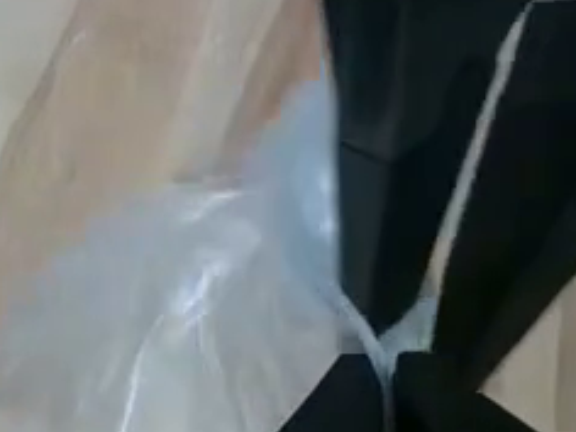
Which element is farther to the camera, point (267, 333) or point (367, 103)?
point (267, 333)

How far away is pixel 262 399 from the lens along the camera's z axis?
0.220 metres

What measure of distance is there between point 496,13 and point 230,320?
0.146 metres

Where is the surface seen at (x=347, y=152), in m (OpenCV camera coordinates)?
(0.009, -0.010, 0.122)

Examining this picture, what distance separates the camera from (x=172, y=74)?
0.908ft

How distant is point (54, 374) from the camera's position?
0.733 feet

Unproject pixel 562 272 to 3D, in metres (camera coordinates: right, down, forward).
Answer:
(0.043, 0.009, 0.124)

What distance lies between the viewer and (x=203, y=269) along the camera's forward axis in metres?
0.239

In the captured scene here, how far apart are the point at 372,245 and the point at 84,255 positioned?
0.142m

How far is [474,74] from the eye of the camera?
0.111m

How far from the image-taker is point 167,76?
27.6 cm

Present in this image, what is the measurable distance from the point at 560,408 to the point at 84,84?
0.186m

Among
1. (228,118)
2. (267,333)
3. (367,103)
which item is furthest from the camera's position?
(228,118)

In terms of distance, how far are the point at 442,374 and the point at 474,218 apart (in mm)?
46

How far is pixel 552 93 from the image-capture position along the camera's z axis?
5.14 inches

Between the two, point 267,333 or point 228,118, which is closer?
point 267,333

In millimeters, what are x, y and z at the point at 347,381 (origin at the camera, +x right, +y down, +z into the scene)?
(7, 20, 92)

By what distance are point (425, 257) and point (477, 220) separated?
1.5 centimetres

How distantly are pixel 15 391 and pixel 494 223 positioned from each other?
0.495 feet

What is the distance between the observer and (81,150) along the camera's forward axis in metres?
0.260

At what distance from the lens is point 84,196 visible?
0.252 metres

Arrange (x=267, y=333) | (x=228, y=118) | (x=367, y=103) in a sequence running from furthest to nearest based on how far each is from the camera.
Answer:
(x=228, y=118) > (x=267, y=333) > (x=367, y=103)
